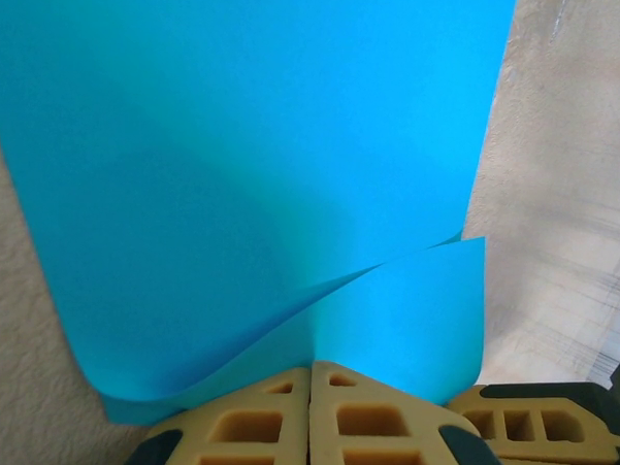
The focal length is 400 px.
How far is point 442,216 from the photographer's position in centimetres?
10.8

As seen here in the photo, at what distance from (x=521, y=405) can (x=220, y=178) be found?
0.417ft

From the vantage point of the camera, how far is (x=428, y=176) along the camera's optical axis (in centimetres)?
9.6

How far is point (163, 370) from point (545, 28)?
0.421ft

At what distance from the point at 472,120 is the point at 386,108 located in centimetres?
3.5

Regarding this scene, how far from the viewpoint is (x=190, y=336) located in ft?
0.218

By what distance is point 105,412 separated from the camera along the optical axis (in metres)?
0.061

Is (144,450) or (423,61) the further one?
(423,61)

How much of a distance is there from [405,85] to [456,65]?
0.017 metres

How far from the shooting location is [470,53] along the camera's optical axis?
9.1cm

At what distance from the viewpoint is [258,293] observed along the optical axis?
73 millimetres

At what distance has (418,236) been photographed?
10.3 cm

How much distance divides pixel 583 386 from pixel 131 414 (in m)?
0.138

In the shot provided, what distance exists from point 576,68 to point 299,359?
0.441ft

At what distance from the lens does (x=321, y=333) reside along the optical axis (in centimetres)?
8.9

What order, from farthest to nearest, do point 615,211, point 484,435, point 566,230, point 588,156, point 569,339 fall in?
point 569,339
point 615,211
point 566,230
point 588,156
point 484,435

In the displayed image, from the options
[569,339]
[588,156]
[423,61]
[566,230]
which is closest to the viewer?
[423,61]

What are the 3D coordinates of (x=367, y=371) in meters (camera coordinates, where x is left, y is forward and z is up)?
(-0.016, 0.109, -0.038)

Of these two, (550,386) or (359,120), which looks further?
(550,386)

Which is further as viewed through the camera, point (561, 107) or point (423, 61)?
point (561, 107)

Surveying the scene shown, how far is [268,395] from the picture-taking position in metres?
0.075

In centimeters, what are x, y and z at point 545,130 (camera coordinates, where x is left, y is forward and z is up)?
(-8.1, 13.9, 3.5)

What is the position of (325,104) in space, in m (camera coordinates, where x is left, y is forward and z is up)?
(-0.003, 0.068, 0.022)
